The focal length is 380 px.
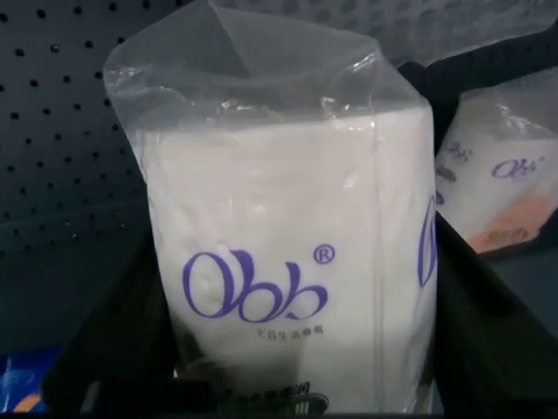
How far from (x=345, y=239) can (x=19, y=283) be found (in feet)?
1.401

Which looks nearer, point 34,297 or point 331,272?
point 331,272

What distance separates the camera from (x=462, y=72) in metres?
0.445

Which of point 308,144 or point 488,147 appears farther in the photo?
point 488,147

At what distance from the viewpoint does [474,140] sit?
1.092 ft

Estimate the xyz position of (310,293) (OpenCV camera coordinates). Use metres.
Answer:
(0.007, 0.018, 0.084)

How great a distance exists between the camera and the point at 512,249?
44.6 centimetres

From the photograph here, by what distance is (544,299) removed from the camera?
1.312ft

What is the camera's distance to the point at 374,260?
8.4cm

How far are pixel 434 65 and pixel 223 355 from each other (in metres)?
0.430

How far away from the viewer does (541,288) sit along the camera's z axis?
0.411 m

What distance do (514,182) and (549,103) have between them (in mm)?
74

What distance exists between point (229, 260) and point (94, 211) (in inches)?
15.11

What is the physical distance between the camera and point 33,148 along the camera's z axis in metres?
0.353

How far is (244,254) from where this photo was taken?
82 mm

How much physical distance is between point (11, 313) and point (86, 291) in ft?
0.231

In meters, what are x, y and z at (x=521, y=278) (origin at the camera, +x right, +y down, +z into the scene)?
(0.255, 0.073, 0.416)

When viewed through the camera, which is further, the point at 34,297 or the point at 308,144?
the point at 34,297

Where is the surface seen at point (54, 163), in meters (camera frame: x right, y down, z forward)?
(-0.220, -0.045, 0.368)

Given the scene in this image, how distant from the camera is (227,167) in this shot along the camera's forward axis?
7.8cm
